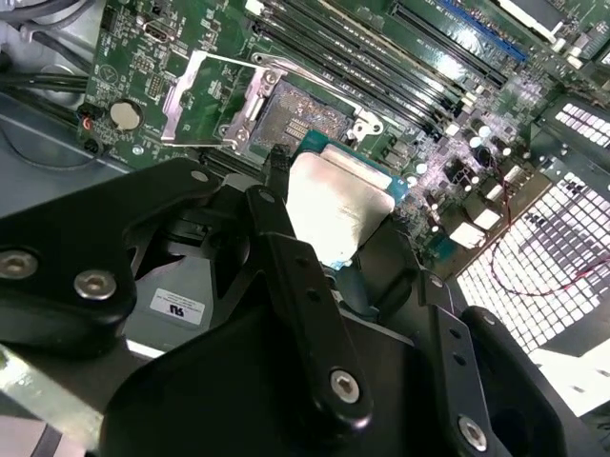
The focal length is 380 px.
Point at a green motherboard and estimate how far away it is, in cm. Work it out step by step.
Position in the image: (437, 88)
Endpoints: (81, 128), (534, 128)
Size in the image = 534 − 81 = 453 px
Actual size ≈ 31.6 cm
Distance from the camera = focal length × actual size ÷ size in the image = 380 × 31.6 ÷ 453 = 26.5 cm
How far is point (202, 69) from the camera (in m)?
0.251
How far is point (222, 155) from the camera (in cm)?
28.4
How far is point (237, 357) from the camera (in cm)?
6.6
